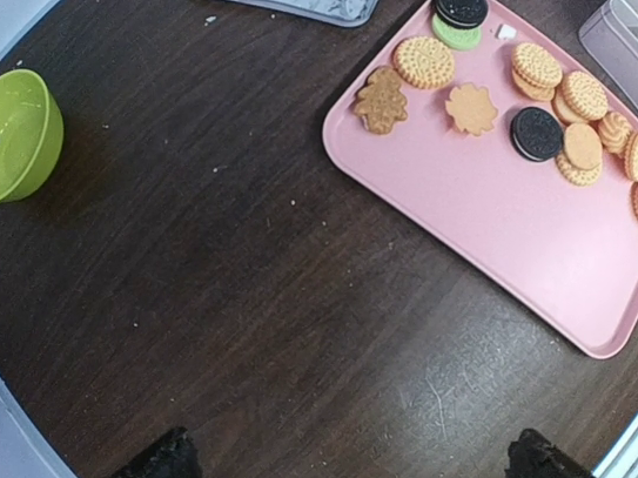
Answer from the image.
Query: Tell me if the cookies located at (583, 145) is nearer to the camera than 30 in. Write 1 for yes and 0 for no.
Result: 1
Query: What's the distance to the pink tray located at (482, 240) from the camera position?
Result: Roughly 10.8 in
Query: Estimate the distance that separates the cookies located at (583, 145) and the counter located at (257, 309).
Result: Roughly 11.4 in
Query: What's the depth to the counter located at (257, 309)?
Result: Roughly 10.8 in
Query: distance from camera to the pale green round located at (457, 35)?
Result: Roughly 11.3 in
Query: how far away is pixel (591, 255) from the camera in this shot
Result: Roughly 10.7 in
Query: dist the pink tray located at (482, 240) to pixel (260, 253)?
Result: Roughly 6.4 in
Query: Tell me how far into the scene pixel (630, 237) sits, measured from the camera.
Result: Roughly 10.8 in
